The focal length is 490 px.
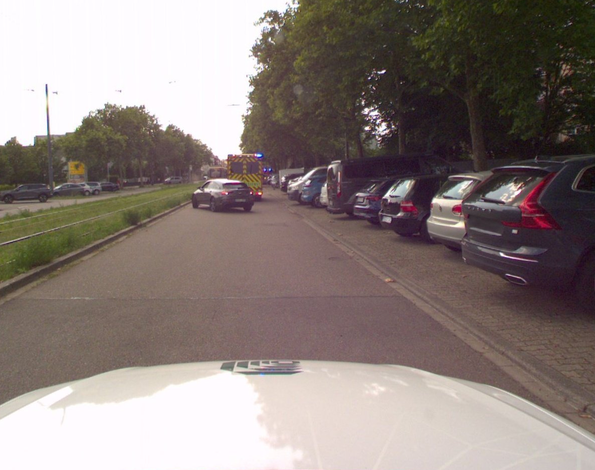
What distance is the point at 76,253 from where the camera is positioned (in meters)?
9.04

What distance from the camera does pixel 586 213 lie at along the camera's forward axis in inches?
202

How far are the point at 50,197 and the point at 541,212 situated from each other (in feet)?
135

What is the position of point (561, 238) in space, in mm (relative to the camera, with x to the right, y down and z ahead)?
(2566, 7, 5099)

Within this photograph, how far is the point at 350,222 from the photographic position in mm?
15862

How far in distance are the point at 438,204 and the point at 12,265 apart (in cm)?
725

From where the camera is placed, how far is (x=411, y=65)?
1626 centimetres

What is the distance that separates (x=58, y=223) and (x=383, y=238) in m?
11.3

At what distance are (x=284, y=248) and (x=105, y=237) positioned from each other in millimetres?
4357

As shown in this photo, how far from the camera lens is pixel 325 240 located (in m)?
12.0

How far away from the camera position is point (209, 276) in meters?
7.66

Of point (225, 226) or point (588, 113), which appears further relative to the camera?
point (588, 113)

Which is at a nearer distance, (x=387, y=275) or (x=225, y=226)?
(x=387, y=275)

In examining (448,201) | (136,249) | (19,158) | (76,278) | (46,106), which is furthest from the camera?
(19,158)

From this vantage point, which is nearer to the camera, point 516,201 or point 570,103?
point 516,201

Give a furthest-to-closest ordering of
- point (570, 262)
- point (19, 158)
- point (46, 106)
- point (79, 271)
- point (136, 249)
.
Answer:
point (19, 158)
point (46, 106)
point (136, 249)
point (79, 271)
point (570, 262)

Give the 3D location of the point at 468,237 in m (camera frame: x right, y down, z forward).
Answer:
(2.09, 0.01, 6.32)

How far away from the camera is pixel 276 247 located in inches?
420

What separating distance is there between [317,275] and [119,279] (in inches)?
120

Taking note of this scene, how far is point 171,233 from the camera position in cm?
1310

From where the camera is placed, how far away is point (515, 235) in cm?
531

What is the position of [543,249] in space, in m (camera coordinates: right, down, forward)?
(2.42, 0.12, 5.16)

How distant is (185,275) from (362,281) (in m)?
2.69
